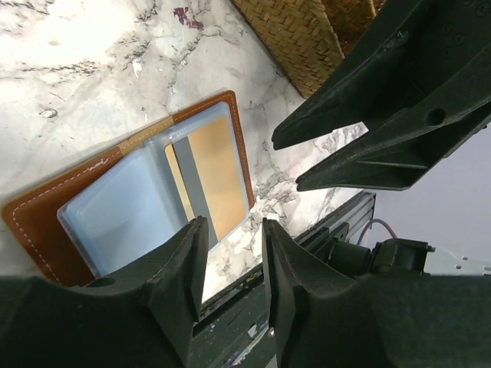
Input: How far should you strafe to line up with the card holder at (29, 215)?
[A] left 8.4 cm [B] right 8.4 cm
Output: [A] left 8.4 cm
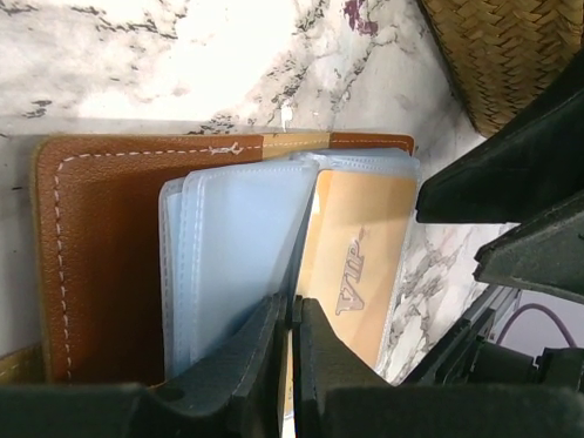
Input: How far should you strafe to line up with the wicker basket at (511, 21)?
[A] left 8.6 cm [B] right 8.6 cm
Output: [B] right 8.6 cm
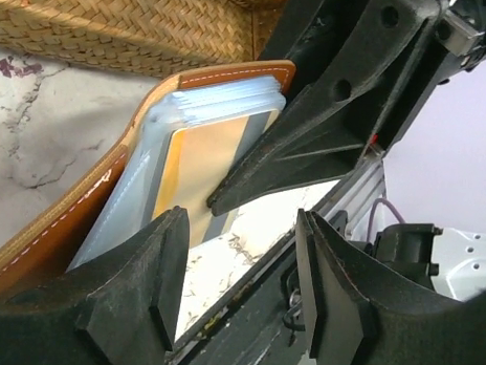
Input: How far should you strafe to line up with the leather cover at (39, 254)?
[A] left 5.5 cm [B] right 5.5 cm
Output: [A] left 5.5 cm
